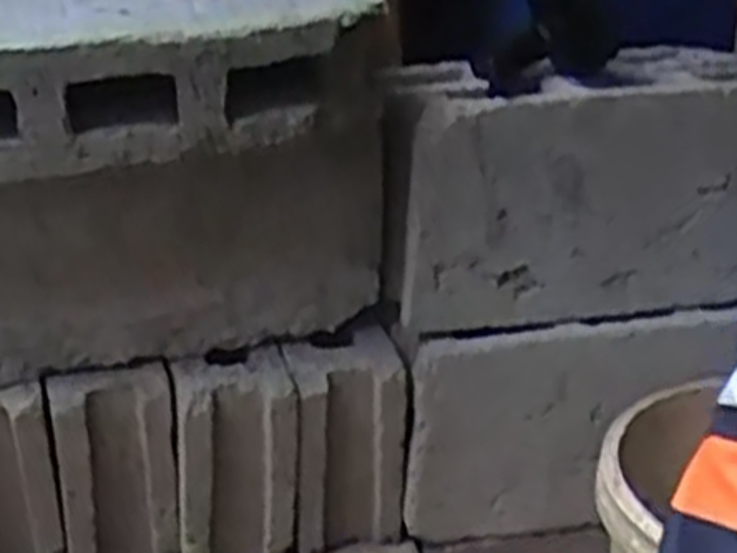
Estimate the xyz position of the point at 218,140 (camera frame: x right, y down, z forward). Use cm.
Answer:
(-11.2, -10.1, 84.4)

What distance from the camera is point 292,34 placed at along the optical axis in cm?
82.3

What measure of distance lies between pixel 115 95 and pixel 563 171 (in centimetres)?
39.4

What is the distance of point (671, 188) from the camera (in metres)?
1.01

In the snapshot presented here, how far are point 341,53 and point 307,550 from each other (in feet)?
1.52

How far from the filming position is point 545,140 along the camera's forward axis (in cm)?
97.1

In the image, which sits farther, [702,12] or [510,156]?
[702,12]

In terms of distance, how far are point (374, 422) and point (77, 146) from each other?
0.37m

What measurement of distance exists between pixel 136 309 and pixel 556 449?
39.6 centimetres

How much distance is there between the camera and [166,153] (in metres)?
0.84

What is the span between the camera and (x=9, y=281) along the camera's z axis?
2.957 feet

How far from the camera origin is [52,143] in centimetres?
81.2

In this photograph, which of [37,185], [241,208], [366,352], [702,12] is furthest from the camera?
[702,12]

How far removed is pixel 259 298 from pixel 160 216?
0.14 metres

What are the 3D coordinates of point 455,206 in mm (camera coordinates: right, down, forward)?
(73, -58, 958)

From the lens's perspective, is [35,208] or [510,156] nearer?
[35,208]

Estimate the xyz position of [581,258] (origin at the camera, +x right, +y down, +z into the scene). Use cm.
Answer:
(18.8, -1.6, 101.6)

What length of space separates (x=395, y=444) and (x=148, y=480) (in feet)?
0.74

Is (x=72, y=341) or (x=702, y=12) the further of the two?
(x=702, y=12)

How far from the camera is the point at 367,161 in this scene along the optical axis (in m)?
0.95

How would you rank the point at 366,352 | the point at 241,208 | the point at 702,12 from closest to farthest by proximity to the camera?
the point at 241,208 → the point at 366,352 → the point at 702,12

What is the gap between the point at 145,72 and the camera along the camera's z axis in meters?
0.81

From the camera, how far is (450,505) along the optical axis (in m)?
1.03
